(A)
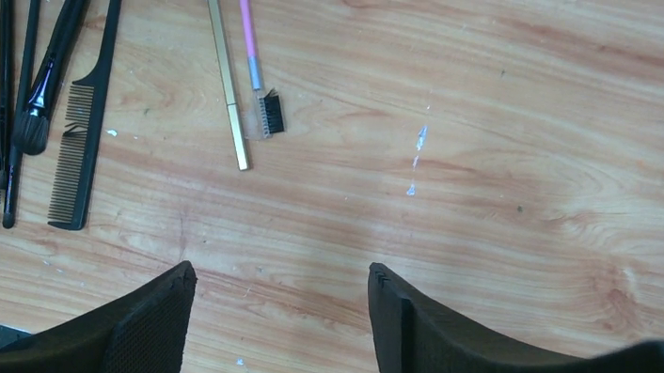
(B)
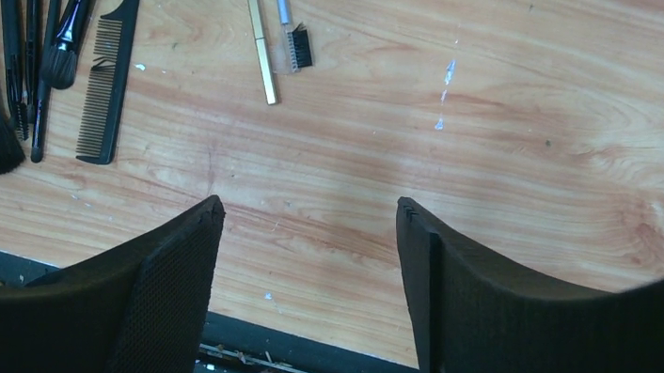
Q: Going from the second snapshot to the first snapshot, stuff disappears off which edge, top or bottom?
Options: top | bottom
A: bottom
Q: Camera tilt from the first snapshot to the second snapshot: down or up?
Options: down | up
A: down
